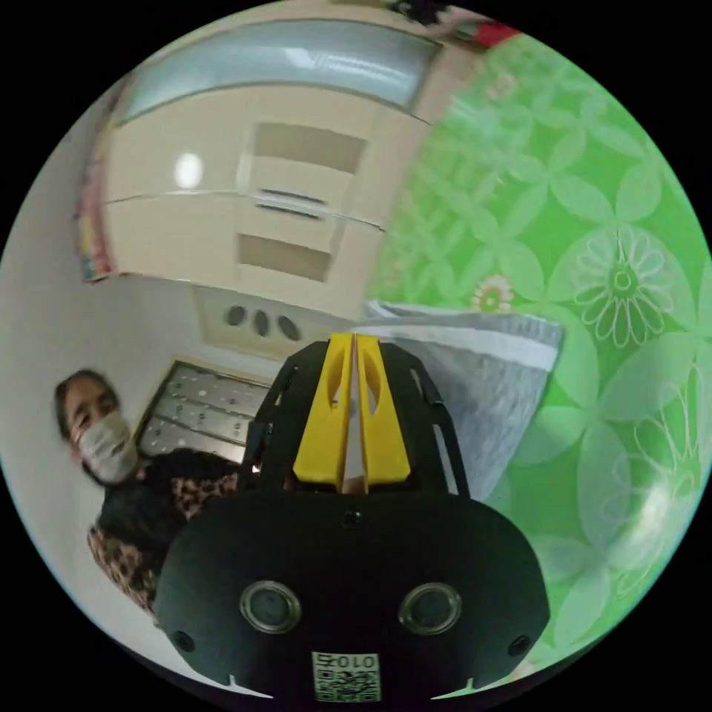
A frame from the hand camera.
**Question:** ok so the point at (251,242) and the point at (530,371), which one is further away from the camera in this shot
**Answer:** The point at (251,242)

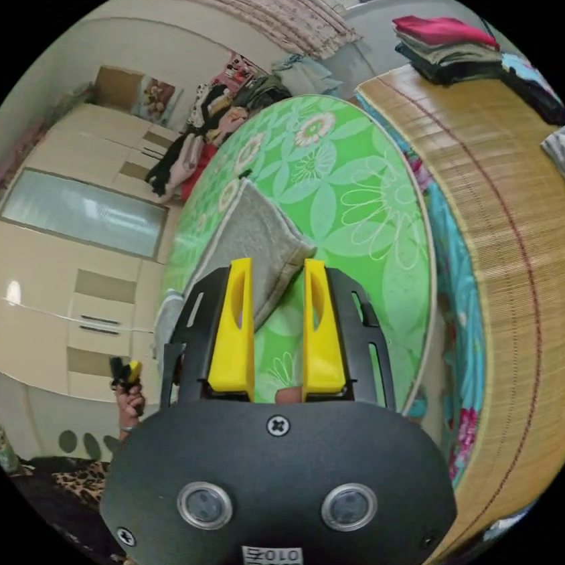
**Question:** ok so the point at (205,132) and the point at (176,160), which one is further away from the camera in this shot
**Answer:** The point at (205,132)

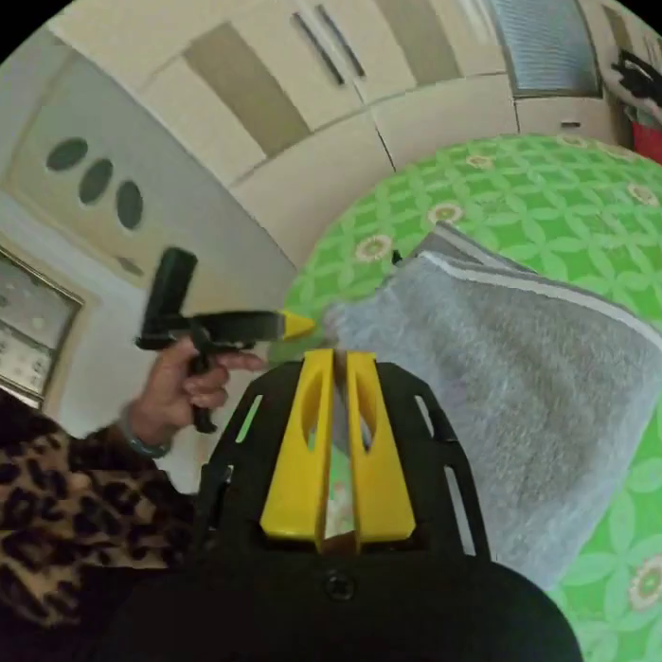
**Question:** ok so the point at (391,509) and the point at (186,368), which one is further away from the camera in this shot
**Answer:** The point at (186,368)

